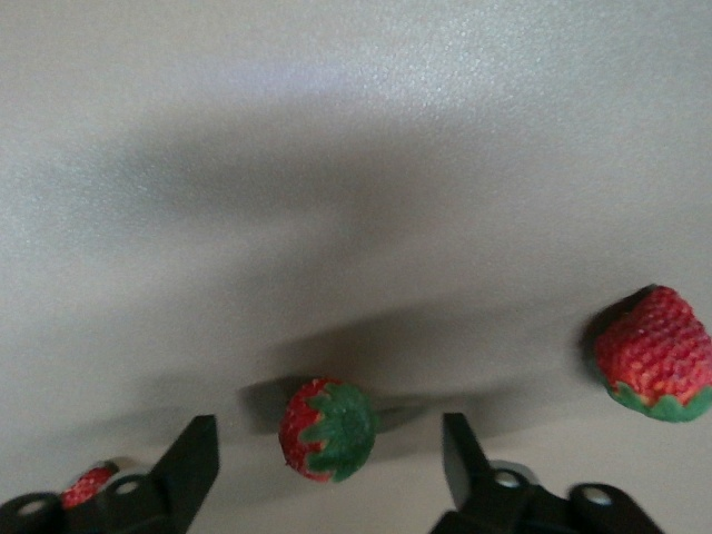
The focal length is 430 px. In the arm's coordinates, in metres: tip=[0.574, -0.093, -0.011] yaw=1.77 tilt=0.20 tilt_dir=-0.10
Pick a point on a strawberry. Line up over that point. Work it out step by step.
Strawberry: pixel (327, 428)
Where the gripper would land: (330, 425)
Gap right in the image ≈ 0.003 m
Gap up in the image ≈ 0.018 m
Image right, in the arm's axes = (cos(yaw), sin(yaw)) = (cos(1.77), sin(1.77)) = (-0.198, 0.980)
Image up, in the arm's axes = (-sin(yaw), cos(yaw)) = (-0.980, -0.198)
Move = gap right · image right + gap up · image up = 0.003 · (-0.198, 0.980) + 0.018 · (-0.980, -0.198) = (-0.018, -0.001) m
New position = tip + move = (0.574, -0.093) + (-0.018, -0.001) = (0.556, -0.094) m
Length of the move = √((-0.018)² + (-0.001)²) = 0.018 m
Lined up already (within 0.02 m)? 0.018 < 0.02, so yes
